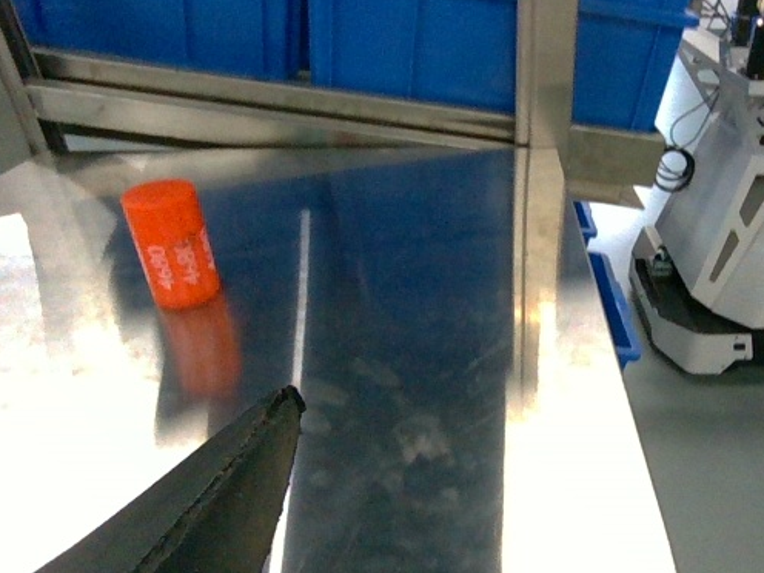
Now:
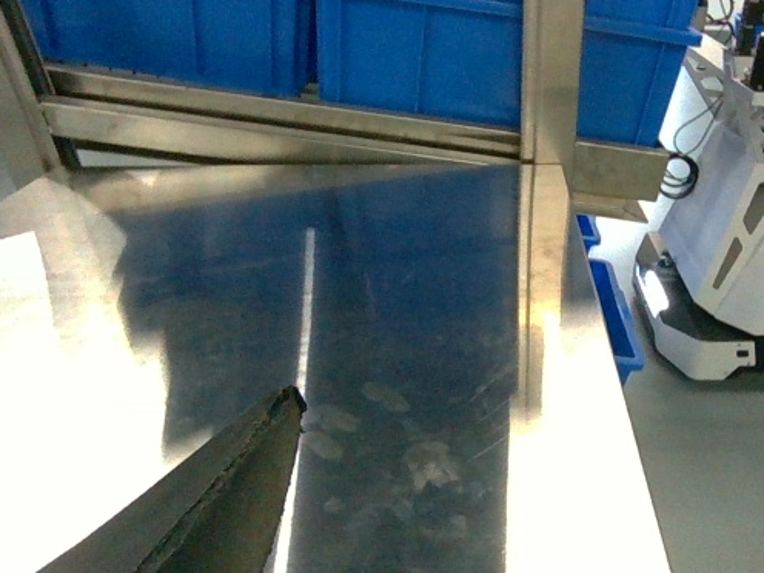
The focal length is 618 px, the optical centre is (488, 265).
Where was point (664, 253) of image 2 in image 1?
[660, 247]
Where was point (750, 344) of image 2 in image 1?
[747, 337]
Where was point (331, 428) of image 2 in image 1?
[319, 403]
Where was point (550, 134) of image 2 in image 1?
[545, 117]
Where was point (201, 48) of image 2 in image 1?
[191, 33]
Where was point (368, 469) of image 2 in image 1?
[358, 442]
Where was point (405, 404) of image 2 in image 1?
[396, 379]
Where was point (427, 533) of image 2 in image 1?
[417, 506]
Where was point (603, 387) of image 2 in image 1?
[600, 363]
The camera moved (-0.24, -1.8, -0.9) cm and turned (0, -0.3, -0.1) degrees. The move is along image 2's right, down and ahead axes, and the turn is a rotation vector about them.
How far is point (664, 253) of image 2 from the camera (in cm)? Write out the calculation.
Same point in image 1: (660, 247)
Lens distortion: small
Corrected for the turn = (660, 247) rotated by (0, 0.3, 0.1) degrees = (664, 247)
Shift in y = 247 - 253 = -6 px, too small to triangulate
Depth by eye ≈ 180.7 cm
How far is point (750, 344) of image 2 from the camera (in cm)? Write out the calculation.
Same point in image 1: (747, 337)
Lens distortion: small
Corrected for the turn = (747, 337) rotated by (0, 0.3, 0.1) degrees = (751, 338)
Shift in y = 338 - 344 = -6 px, too small to triangulate
Depth by eye ≈ 150.0 cm
